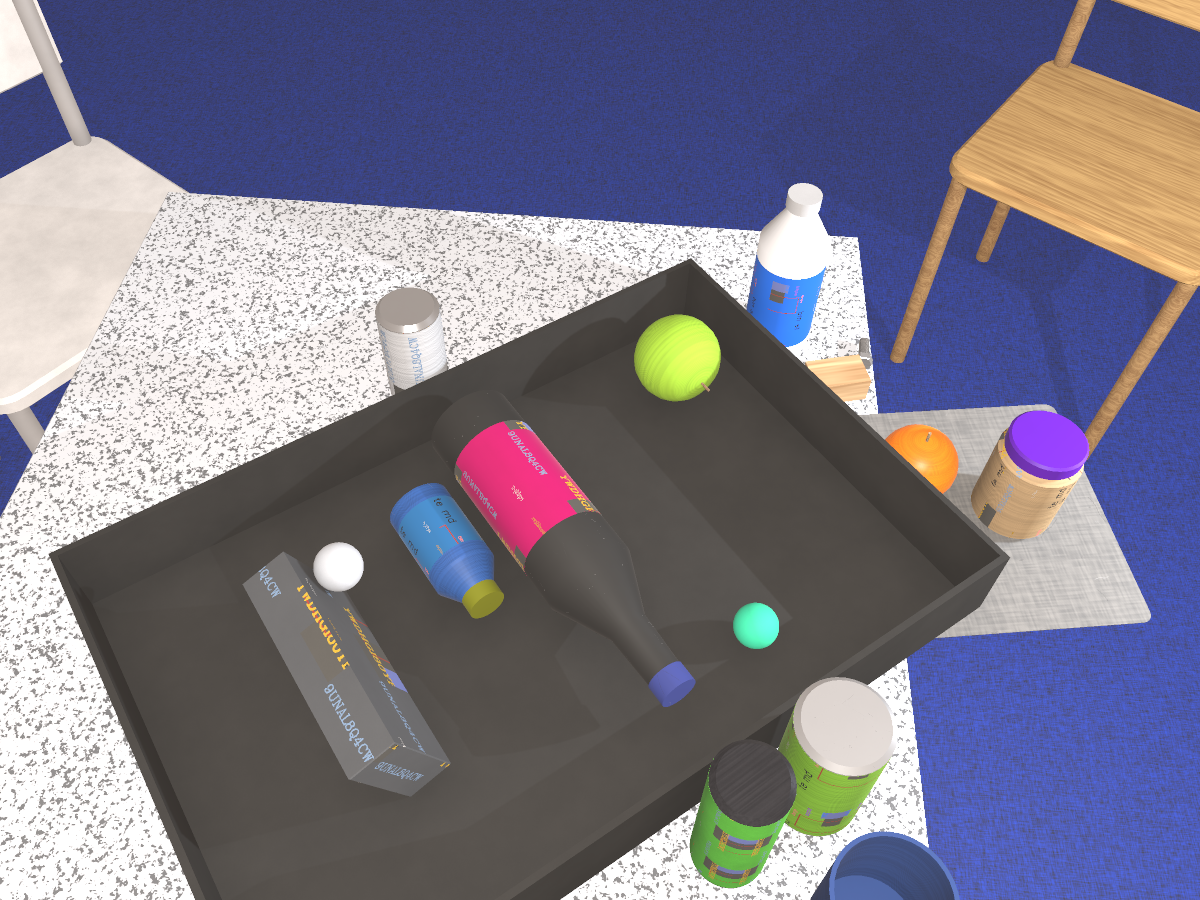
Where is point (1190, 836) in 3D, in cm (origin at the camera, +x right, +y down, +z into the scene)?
(84.4, 55.2, 150.2)

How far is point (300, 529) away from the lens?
88.4 cm

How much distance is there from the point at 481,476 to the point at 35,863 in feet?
1.345

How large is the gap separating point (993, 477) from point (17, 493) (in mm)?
827

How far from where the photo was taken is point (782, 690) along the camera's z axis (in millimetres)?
804

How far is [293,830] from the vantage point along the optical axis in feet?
2.398

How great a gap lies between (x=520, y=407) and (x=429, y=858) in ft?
1.341

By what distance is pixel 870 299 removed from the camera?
216.9 centimetres

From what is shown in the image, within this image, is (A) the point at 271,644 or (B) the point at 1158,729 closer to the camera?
(A) the point at 271,644

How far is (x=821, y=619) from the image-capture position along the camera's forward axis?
2.764ft

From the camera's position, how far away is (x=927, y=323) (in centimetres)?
213.0

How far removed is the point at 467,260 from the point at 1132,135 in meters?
1.272

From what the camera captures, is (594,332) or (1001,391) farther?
(1001,391)

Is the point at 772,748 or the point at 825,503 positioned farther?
the point at 825,503

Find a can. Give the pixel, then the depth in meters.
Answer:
[741, 812], 0.615 meters

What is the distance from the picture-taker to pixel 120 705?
0.708 meters

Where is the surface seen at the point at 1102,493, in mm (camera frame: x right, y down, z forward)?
(896, 78, 1875)

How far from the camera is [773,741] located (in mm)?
757

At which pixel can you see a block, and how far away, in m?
(843, 376), 0.976 m
